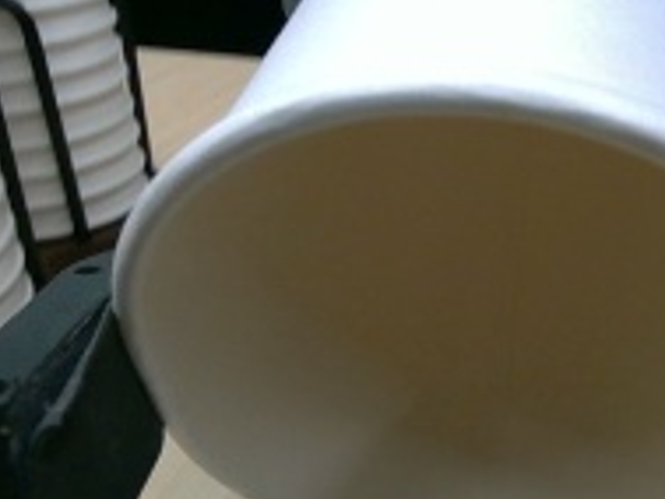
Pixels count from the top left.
### camera to the spot at pixel (x=117, y=202) distance pls
I need it in meters.
0.373

### How much distance lies between the spot at pixel (x=86, y=40) and the spot at pixel (x=230, y=156), point to point, in meters?
0.301

### How much distance lies between the spot at pixel (x=15, y=103) and the spot at pixel (x=272, y=173), point to point, in meters?
0.285

### Is it the case that the spot at pixel (x=448, y=19) is closer to the camera than the spot at pixel (x=107, y=209)? Reply YES or NO.
YES.

### quick check: the spot at pixel (x=230, y=156) or the spot at pixel (x=15, y=103) closer to cam?
spot at pixel (x=230, y=156)

### Estimate how far from the lens the spot at pixel (x=86, y=40) is. I need it in meters.
0.336

### please estimate depth for the spot at pixel (x=272, y=173)
I need it in meters.
0.073

### I need the actual distance from the spot at pixel (x=448, y=19) to the spot at pixel (x=117, y=202), not the on-screen one. I need it in meters.
0.329

